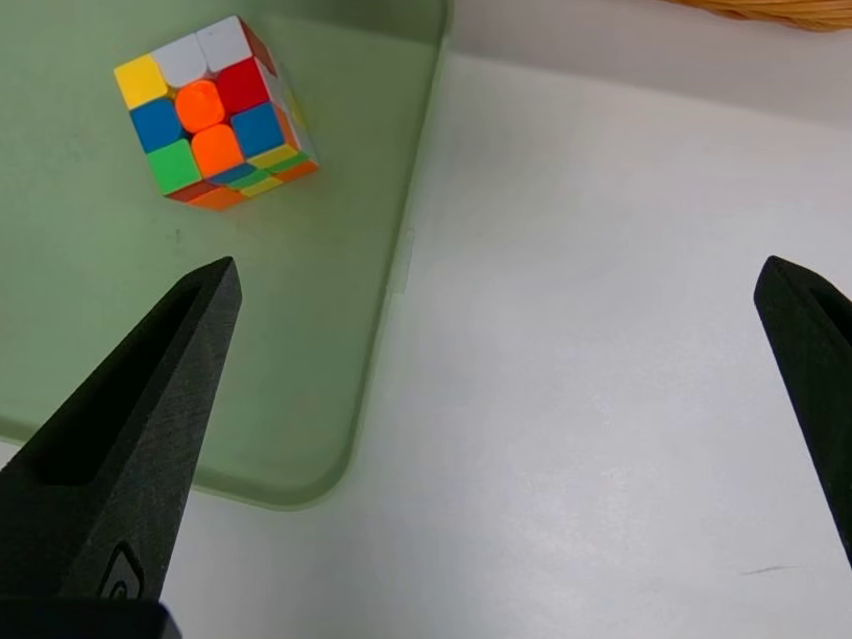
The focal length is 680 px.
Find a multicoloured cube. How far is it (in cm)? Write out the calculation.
Position in the image: (216, 118)
Endpoints: (182, 37), (249, 197)
Size in pixels = √((249 - 182)² + (197 - 37)²) = 173 px
Real size ≈ 7.0 cm
Distance from the camera = focal length × real size / size in pixels = 680 × 7.0 / 173 = 27.5 cm
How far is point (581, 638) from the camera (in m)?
0.319
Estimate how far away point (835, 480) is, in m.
0.091
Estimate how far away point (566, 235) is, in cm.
31.6
